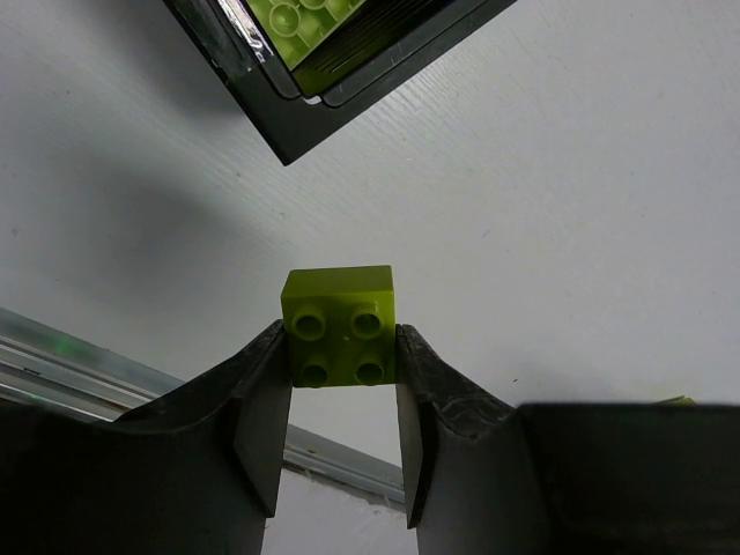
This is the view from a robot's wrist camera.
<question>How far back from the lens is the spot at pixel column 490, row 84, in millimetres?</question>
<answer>275 millimetres.</answer>
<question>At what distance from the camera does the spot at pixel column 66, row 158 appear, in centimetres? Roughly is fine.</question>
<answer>23 centimetres.</answer>
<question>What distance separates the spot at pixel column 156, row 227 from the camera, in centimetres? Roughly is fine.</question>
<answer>26 centimetres.</answer>
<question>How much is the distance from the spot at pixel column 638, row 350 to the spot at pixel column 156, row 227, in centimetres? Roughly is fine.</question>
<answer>43 centimetres.</answer>
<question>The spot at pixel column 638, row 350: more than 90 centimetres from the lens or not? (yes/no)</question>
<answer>No.</answer>
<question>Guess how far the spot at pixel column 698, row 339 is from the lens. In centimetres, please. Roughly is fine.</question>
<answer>45 centimetres.</answer>
